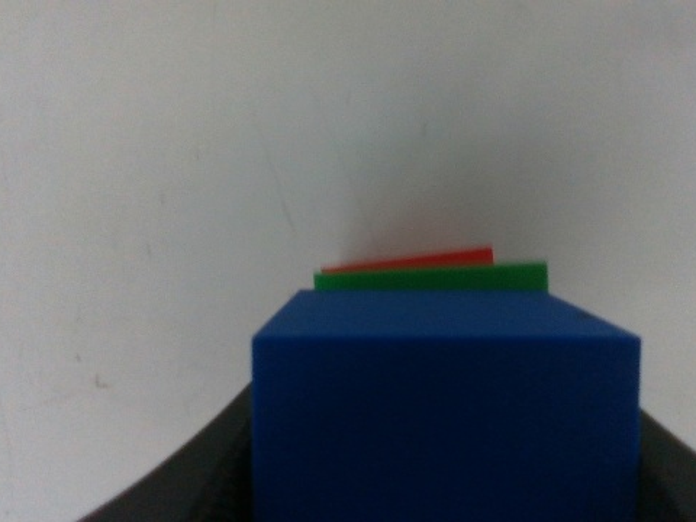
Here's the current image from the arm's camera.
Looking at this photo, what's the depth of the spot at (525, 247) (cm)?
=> 23.6
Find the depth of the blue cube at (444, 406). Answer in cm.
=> 10.0
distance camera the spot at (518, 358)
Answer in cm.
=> 10.2
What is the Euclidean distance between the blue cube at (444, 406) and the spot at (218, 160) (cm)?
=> 16.3
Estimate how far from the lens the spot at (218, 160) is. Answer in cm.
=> 23.9
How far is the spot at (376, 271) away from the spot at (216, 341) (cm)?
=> 6.1
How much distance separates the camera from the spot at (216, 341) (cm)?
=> 23.3
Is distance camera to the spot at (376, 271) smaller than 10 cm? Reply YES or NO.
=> NO
